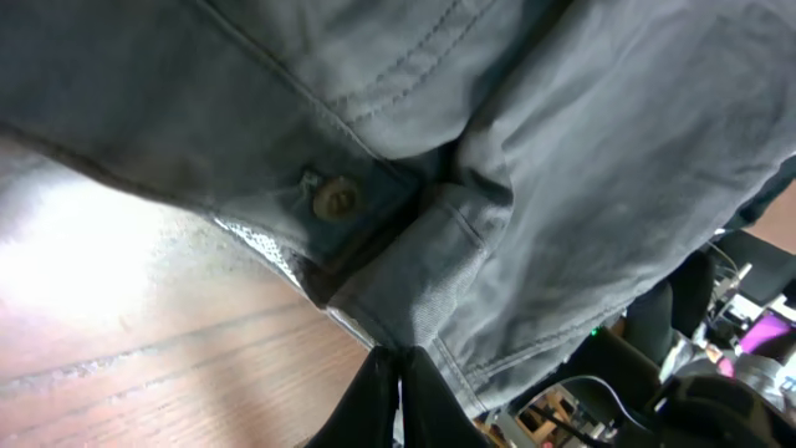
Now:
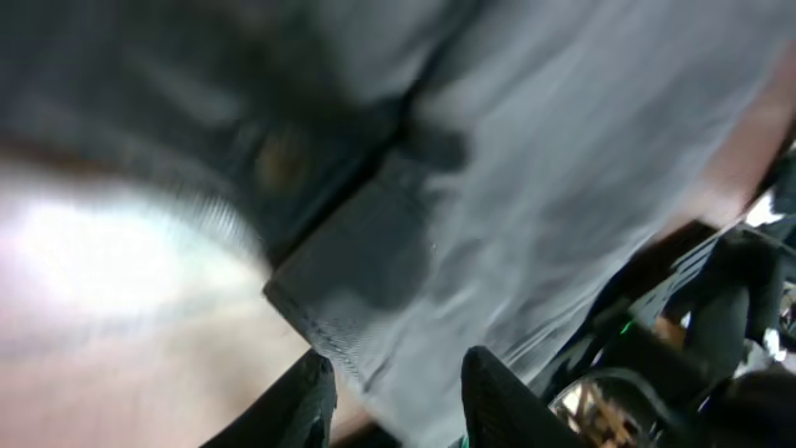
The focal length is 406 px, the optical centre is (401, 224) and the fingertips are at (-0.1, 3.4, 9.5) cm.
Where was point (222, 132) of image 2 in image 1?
[290, 177]
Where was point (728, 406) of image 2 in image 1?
[680, 405]
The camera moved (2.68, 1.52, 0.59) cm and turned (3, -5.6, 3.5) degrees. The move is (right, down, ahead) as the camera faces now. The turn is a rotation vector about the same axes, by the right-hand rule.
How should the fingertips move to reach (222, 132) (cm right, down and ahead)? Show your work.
Same point in image 1: (290, 177)
Lens distortion: small
Corrected for the turn = (290, 177) rotated by (-3, 5.6, -3.5) degrees = (330, 205)
Disparity in x = 330 - 222 = 108 px
Pixels from centre = 330 - 401 = -71 px
Depth = (focal length * move right - pixels from centre * move ahead) / disparity = (406 * 2.68 - (-71) * 0.59) / 108 = (1088.08 - (-41.89)) / 108 = 1129.97 / 108 = 10.5 cm
Right of the camera = (x - centre x) * depth / focal length = (222 - 401) * 10.5 / 406 = -4.6 cm
Down from the camera = (y - centre y) * depth / focal length = (132 - 224) * 10.5 / 406 = -2.4 cm
From the fingertips = (right, down, depth) - fingertips = (-4.6, -2.4, 10.5) - (-0.1, 3.4, 9.5) = (-4.5, -5.8, 1.0) cm
Would closing now pinch that exact spot? no
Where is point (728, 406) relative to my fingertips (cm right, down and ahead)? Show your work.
Same point in image 1: (680, 405)
Lens distortion: small
Corrected for the turn = (680, 405) rotated by (-3, 5.6, -3.5) degrees = (764, 426)
Disparity in x = 764 - 728 = 36 px
Pixels from centre = 764 - 401 = 363 px
Depth = (focal length * move right - pixels from centre * move ahead) / disparity = (406 * 2.68 - 363 * 0.59) / 36 = (1088.08 - 214.17) / 36 = 873.91 / 36 = 24.3 cm
Right of the camera ~ 19.9 cm
Down from the camera ~ 11.0 cm
From the fingertips = (right, down, depth) - fingertips = (19.9, 11.0, 24.3) - (-0.1, 3.4, 9.5) = (20.0, 7.6, 14.8) cm
Would closing now pinch that exact spot? no
